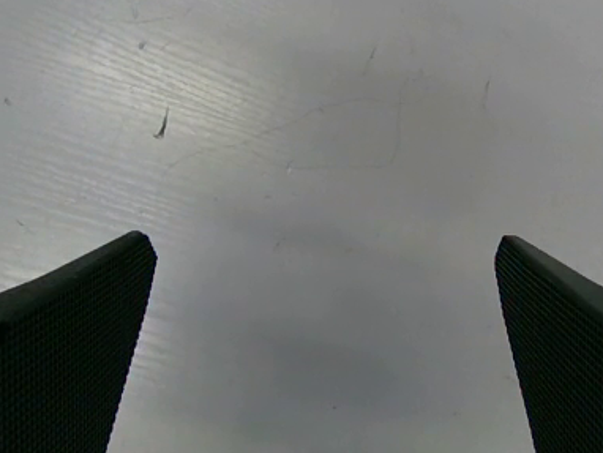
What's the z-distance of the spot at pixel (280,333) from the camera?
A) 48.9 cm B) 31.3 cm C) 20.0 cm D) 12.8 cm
B)

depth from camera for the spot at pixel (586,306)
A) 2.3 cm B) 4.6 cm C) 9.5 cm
C)

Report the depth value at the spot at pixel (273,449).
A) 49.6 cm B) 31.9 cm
B)

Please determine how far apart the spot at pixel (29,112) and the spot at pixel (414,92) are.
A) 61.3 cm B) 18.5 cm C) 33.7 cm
B)

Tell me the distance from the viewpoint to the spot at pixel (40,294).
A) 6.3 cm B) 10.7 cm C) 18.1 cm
B)

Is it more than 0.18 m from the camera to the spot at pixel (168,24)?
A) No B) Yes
B)

